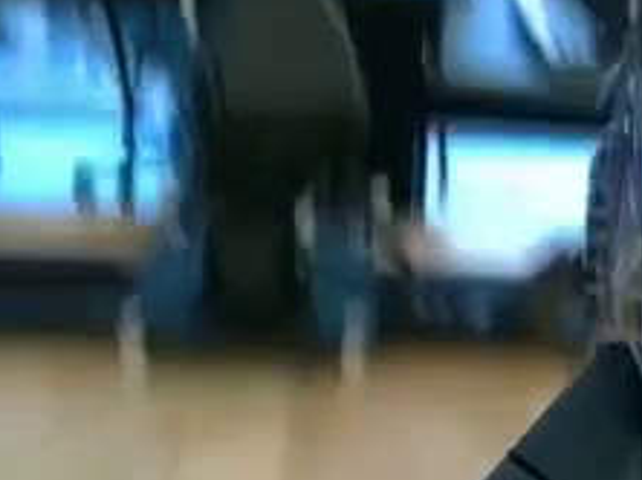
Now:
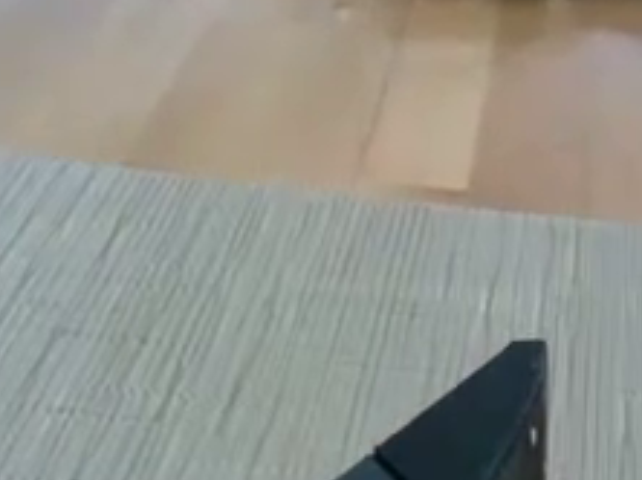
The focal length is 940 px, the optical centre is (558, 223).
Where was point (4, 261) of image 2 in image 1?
out of view
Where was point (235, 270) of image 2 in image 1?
out of view
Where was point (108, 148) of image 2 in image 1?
out of view
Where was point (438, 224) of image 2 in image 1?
out of view
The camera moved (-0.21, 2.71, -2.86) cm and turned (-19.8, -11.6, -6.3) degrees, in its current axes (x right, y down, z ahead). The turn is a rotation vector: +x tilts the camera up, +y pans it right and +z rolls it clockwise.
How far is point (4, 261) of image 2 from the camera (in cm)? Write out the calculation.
Match in image 1: out of view, so can't triangulate
Depth by eye ≈ 33.0 cm
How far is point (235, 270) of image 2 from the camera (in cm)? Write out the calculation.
Match in image 1: out of view, so can't triangulate
Depth by eye ≈ 34.0 cm
